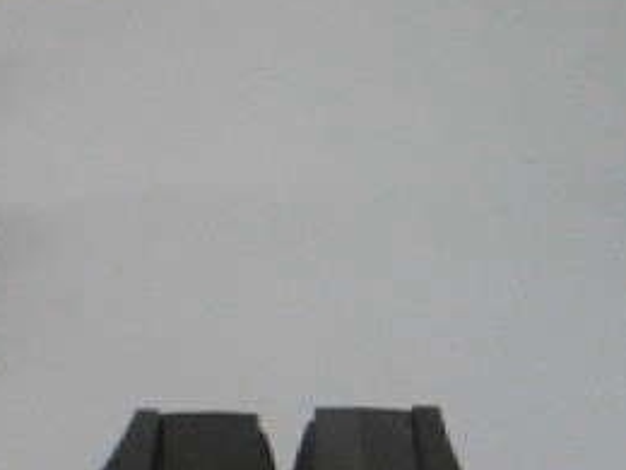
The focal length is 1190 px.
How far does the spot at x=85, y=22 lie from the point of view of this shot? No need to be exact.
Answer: Roughly 207 centimetres.
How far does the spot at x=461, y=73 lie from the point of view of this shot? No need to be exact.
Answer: Roughly 184 centimetres.
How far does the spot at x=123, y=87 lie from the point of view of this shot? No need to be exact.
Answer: Roughly 189 centimetres.
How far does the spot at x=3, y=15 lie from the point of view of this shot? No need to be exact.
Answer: Roughly 211 centimetres.
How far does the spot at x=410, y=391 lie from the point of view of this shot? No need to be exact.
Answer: Roughly 131 centimetres.
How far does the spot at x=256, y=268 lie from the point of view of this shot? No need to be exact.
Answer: Roughly 151 centimetres.
